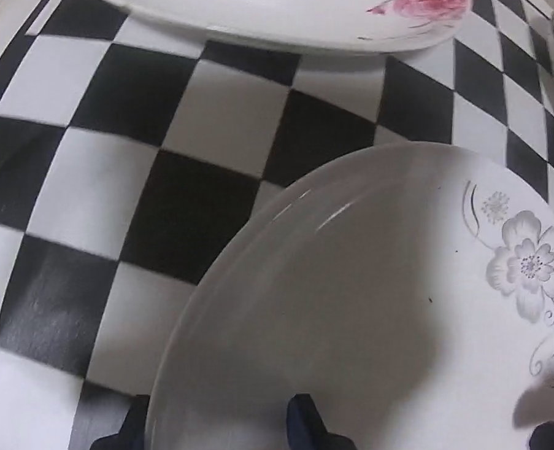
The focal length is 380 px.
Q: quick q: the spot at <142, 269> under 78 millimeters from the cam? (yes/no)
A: no
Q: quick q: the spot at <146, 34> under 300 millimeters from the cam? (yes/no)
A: yes
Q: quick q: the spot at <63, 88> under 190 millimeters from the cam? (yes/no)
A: yes
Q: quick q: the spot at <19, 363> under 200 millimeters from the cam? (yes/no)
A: yes
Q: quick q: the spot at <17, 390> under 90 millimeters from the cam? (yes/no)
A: no
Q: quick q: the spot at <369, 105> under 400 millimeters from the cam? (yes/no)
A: yes
